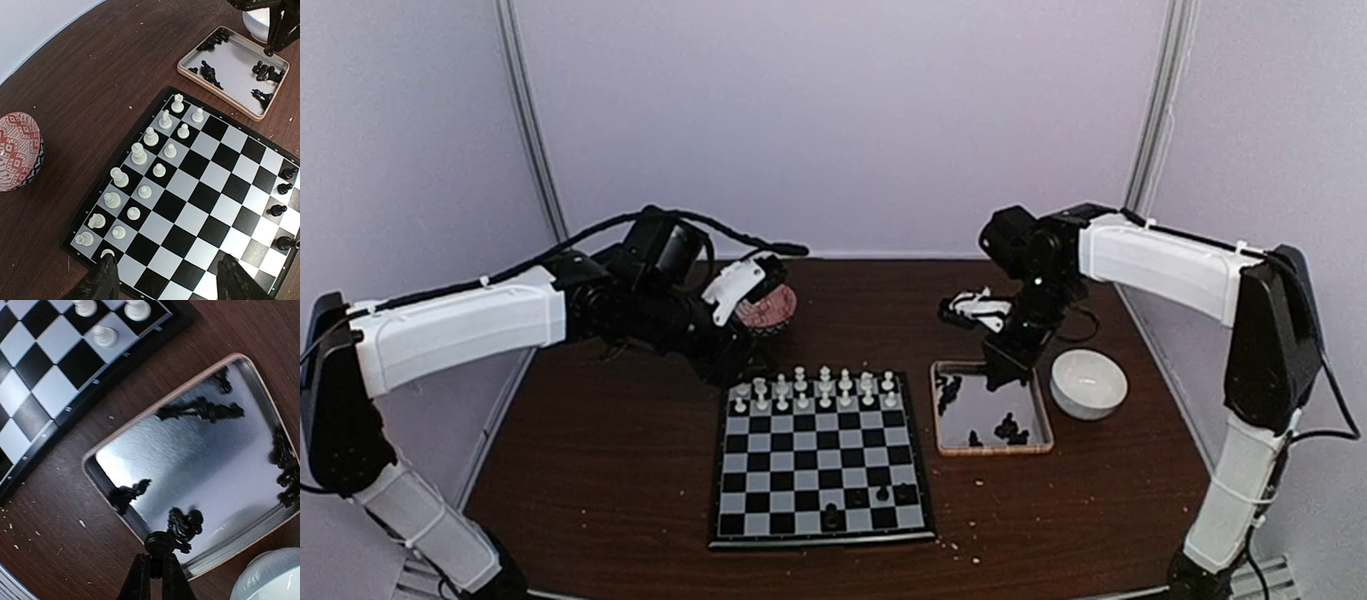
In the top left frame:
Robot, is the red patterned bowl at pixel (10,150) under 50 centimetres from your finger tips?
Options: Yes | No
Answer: Yes
